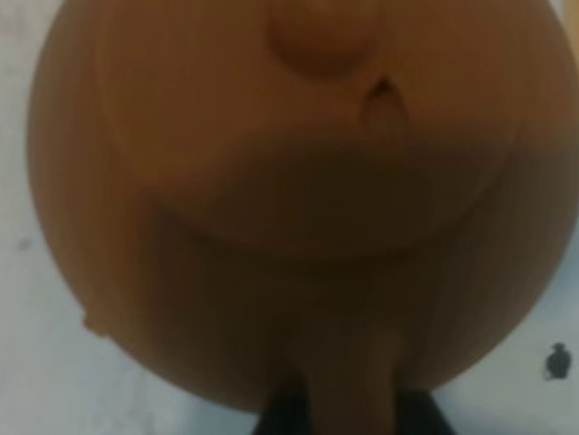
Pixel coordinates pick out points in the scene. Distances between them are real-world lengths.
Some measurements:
pixel (89, 385) distance from pixel (519, 385) ... 11.7 cm
pixel (309, 414)–pixel (22, 294) distance ... 10.5 cm
depth to pixel (89, 385) ... 19.5 cm
pixel (22, 294) camera range ... 19.0 cm
camera range to pixel (309, 414) ... 10.4 cm
deeper object, pixel (519, 385) vs pixel (10, 372) ... Pixel (519, 385)
